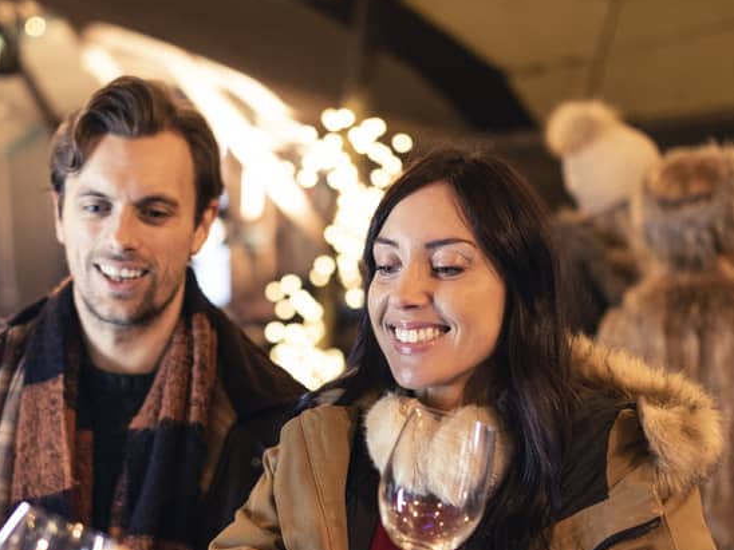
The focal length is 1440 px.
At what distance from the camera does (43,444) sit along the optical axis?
2.44 m

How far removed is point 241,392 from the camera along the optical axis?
255 centimetres

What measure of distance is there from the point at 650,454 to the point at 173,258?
3.22 ft

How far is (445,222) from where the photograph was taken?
6.71 feet

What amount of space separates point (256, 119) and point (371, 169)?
12.0ft

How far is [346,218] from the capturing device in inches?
209

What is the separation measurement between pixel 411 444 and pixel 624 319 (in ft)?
6.84

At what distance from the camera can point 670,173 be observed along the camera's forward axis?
3.71 metres

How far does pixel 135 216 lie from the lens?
2473mm

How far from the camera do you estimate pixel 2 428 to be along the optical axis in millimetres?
2477

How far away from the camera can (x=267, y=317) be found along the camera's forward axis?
6.59 meters

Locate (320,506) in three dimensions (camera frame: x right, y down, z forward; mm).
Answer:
(-64, 322, 1991)

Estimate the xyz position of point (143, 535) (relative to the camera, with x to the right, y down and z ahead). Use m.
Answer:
(-0.37, 0.43, 2.36)

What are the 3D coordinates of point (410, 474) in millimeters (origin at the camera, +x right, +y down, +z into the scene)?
(53, 241, 1737)

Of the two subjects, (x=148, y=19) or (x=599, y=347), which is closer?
(x=599, y=347)

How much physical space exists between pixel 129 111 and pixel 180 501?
0.68 metres

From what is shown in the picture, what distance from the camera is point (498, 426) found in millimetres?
1947

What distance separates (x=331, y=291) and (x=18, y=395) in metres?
3.45

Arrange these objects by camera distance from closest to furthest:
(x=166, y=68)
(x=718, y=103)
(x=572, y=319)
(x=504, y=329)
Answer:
(x=504, y=329) → (x=572, y=319) → (x=718, y=103) → (x=166, y=68)

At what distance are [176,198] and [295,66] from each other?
5182 millimetres

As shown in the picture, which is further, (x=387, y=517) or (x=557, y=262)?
(x=557, y=262)

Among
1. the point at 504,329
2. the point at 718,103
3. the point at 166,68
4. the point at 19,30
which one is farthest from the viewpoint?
the point at 166,68
